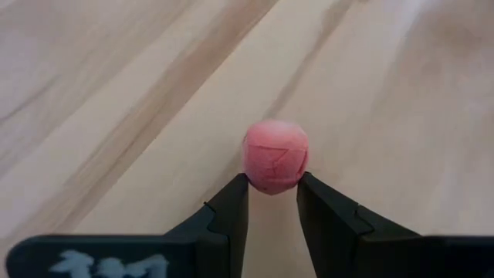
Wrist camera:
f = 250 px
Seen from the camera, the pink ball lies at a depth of 94 millimetres.
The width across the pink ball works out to 25 millimetres.
